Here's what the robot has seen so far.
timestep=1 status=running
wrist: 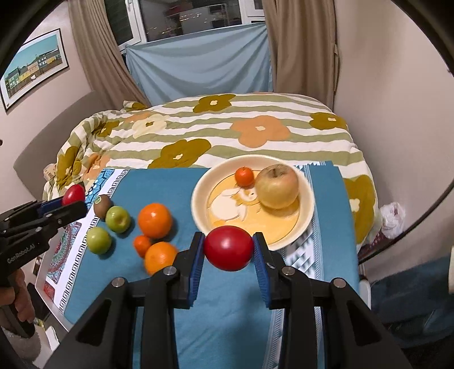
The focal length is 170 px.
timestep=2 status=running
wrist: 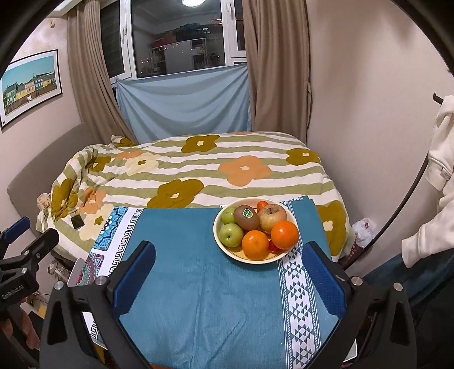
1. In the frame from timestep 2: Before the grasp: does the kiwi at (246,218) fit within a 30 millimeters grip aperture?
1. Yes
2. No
2
